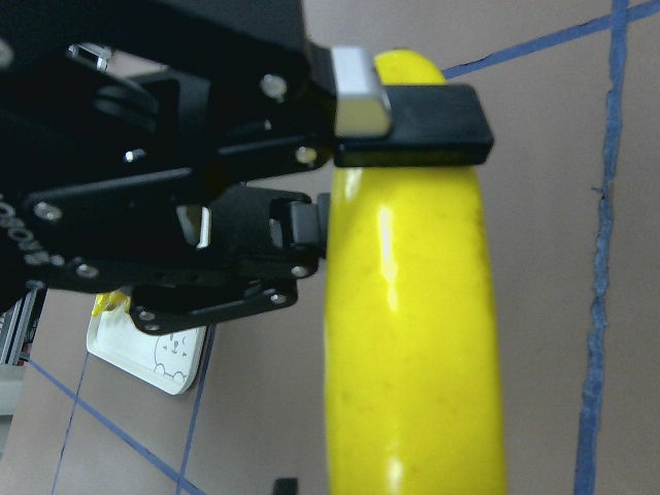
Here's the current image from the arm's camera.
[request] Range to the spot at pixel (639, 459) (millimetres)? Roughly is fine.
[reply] 229 millimeters
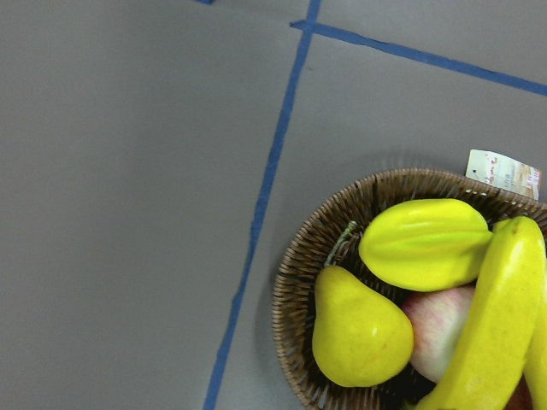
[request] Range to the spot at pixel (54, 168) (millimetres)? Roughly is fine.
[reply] 347 millimeters
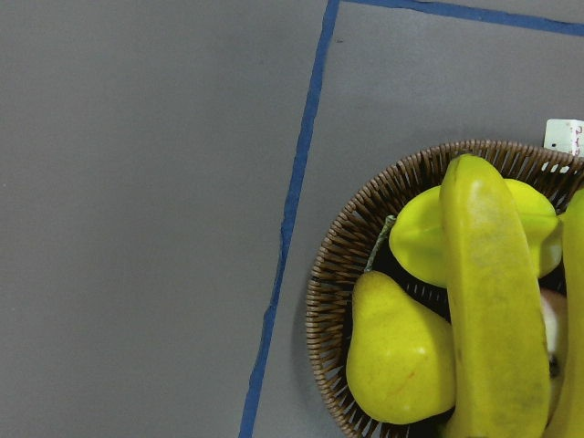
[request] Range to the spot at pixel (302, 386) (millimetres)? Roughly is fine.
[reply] 315 millimeters
